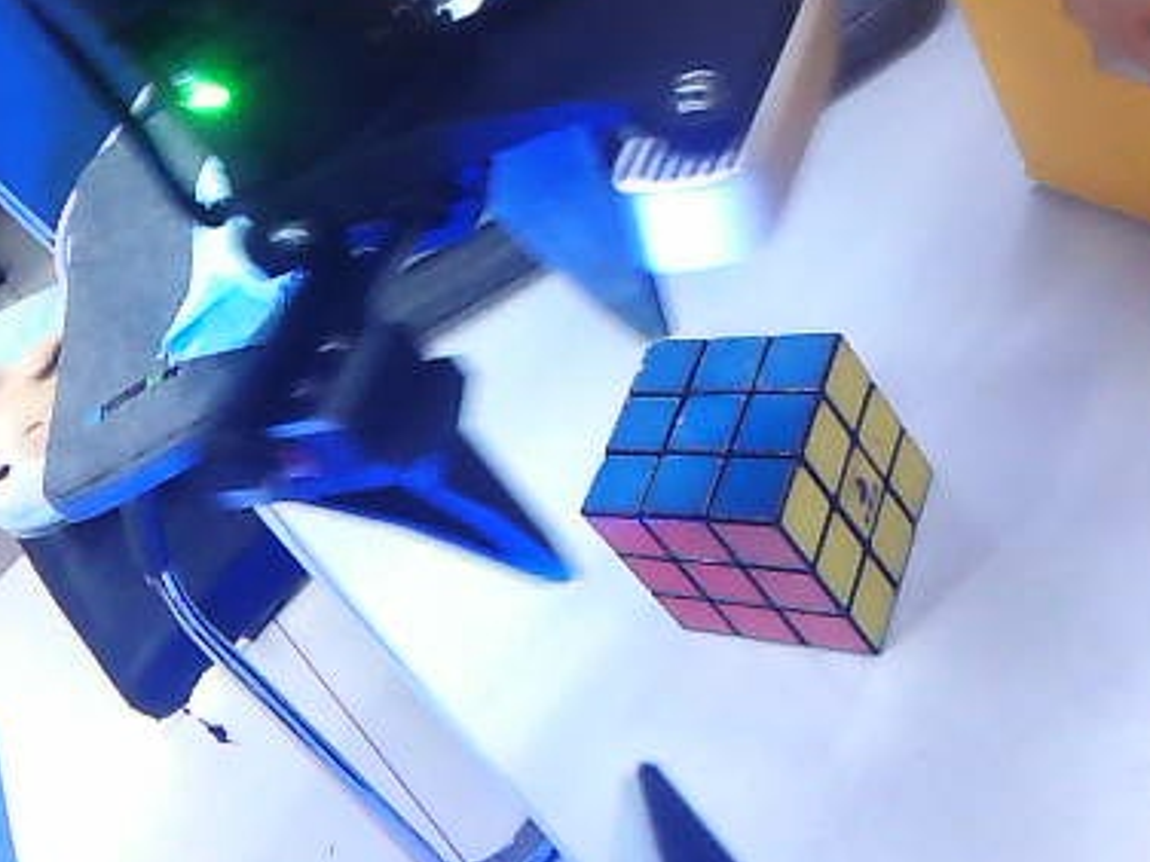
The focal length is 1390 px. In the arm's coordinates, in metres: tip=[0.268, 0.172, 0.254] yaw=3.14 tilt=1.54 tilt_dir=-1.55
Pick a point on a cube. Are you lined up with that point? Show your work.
Cube: pixel (763, 484)
Going straight down, the gripper lands: below the image
Offset right in the image ≈ 0.001 m
Offset up in the image ≈ 0.185 m
Image right, in the arm's axes = (cos(yaw), sin(yaw)) = (cos(3.14), sin(3.14)) = (-1.000, 0.002)
Image up, in the arm's axes = (-sin(yaw), cos(yaw)) = (-0.002, -1.000)
Move = offset right × image right + offset up × image up = 0.001 × (-1.000, 0.002) + 0.185 × (-0.002, -1.000) = (-0.001, -0.185) m
New position = tip + move = (0.268, 0.172) + (-0.001, -0.185) = (0.267, -0.013) m
Distance to move = √((-0.001)² + (-0.185)²) = 0.185 m
Lined up (within 0.02 m)? 0.185 ≥ 0.02, so no
